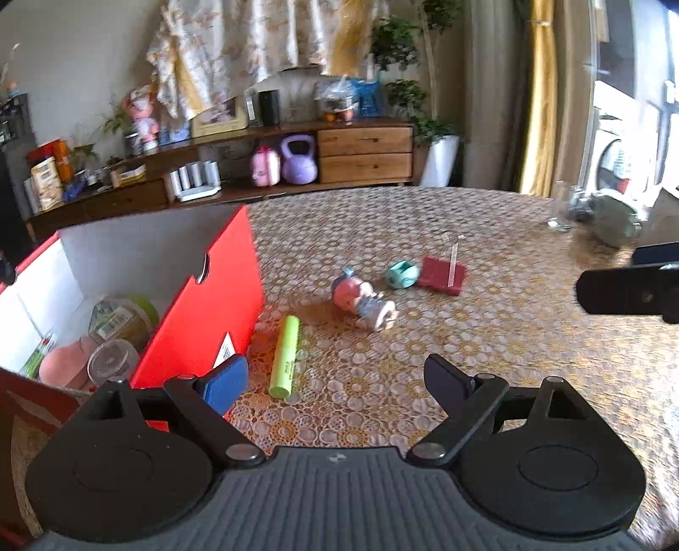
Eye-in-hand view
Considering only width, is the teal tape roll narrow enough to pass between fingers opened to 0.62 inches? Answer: no
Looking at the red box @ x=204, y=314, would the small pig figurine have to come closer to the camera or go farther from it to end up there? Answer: closer
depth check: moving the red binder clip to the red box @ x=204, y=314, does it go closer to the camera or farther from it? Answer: closer
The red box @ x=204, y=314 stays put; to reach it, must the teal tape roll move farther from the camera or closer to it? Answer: closer
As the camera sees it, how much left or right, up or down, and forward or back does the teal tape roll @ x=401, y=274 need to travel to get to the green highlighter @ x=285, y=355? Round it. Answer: left: 4 inches / down: 3 inches / back: 3 inches
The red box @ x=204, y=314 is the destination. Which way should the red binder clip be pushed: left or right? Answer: left
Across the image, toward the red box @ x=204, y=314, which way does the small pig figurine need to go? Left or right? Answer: left
